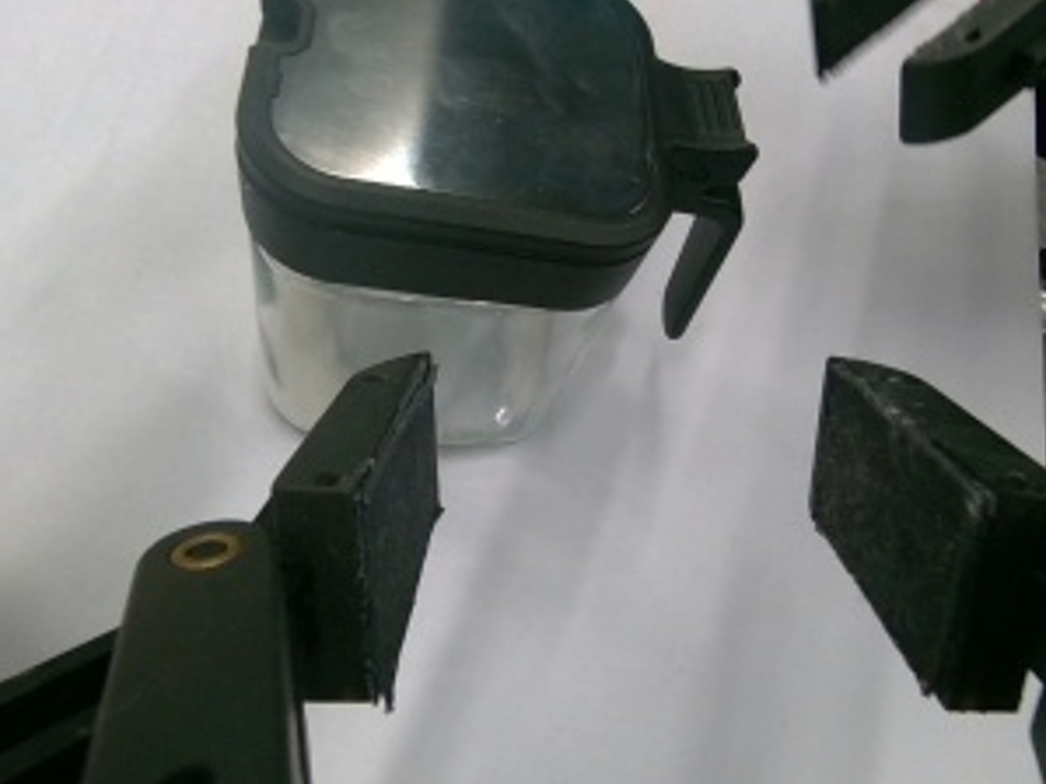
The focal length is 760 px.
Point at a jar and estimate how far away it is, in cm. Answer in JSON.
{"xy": [446, 176], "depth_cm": 12.0}
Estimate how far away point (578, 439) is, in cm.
20.7
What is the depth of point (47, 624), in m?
0.15
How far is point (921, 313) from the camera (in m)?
0.27
